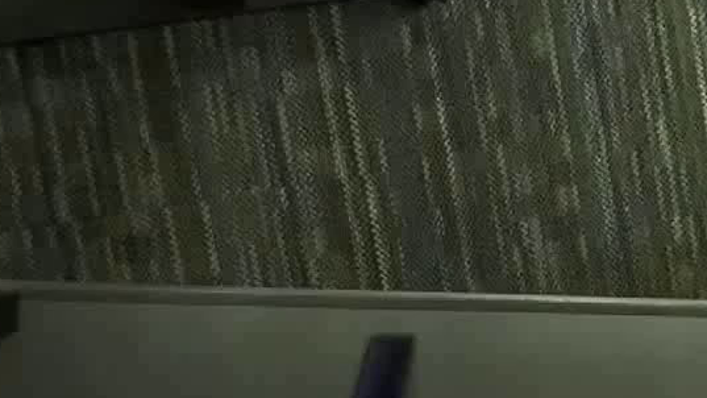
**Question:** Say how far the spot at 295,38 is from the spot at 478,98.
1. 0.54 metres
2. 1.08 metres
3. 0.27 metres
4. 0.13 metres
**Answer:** 3

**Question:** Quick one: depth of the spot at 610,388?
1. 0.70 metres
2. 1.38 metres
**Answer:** 2

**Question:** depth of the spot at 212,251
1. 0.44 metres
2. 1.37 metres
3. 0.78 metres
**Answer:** 2

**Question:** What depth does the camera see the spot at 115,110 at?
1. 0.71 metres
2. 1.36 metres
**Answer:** 2

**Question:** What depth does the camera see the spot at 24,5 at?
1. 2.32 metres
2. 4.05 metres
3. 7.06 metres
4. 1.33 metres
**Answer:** 4

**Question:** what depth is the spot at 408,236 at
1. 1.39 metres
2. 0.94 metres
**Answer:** 1

